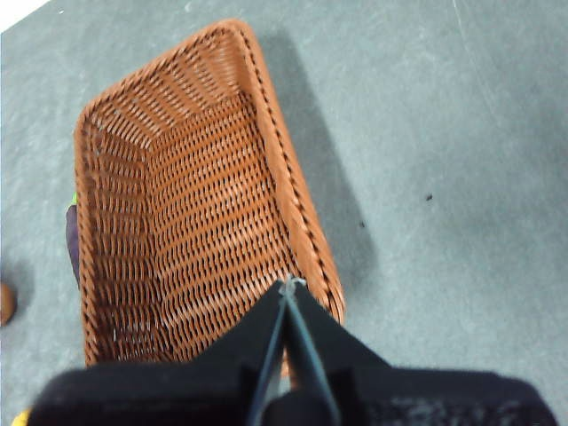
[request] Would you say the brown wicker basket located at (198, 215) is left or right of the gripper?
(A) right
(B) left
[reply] B
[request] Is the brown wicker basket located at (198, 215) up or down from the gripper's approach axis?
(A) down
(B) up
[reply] A
